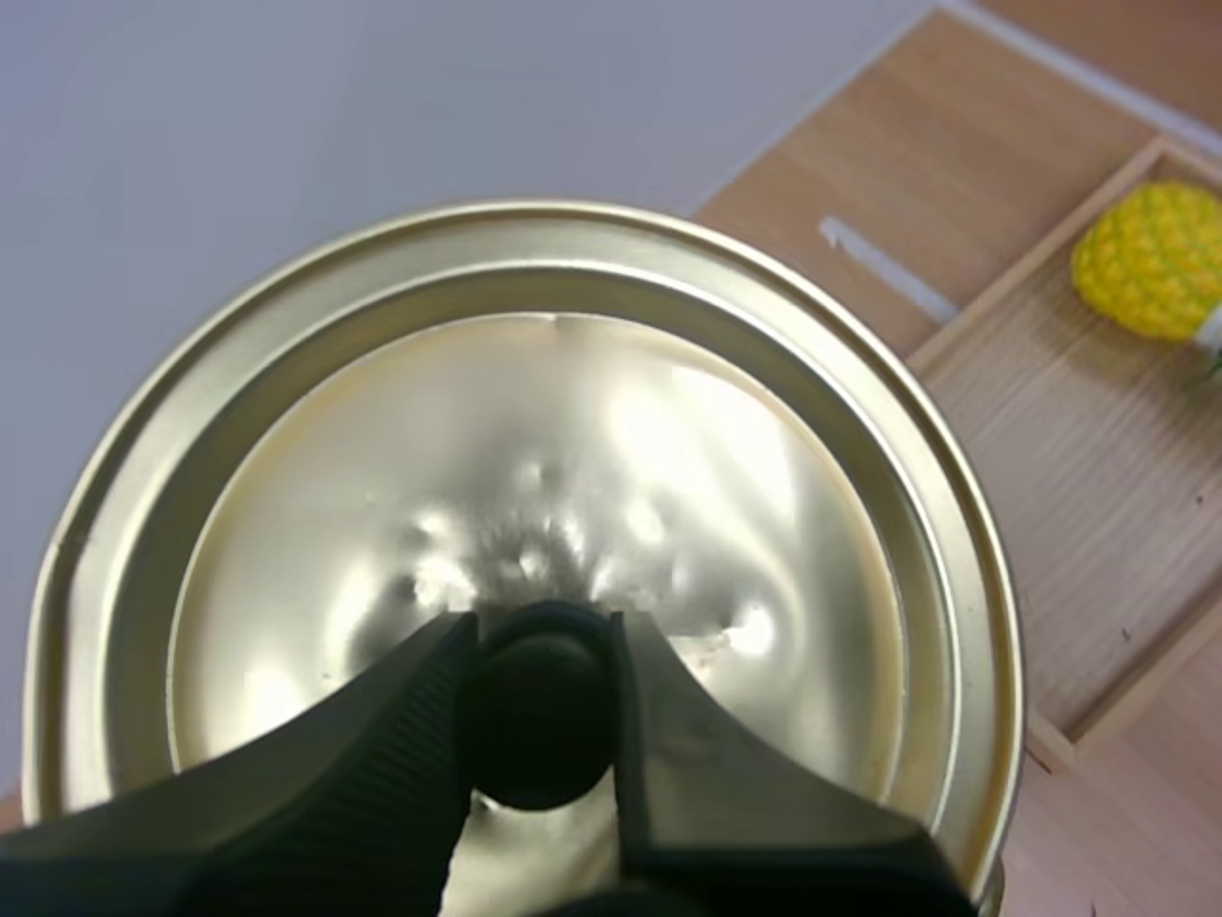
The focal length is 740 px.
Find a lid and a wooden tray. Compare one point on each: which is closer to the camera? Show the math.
Lid: at (503, 405), depth ≈ 15.5 cm
Wooden tray: at (1089, 425), depth ≈ 33.0 cm
Comparison: 15.5 < 33.0
Closer to the camera: lid
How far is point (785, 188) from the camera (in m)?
0.41
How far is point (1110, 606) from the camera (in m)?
0.30
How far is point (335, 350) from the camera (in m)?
0.15
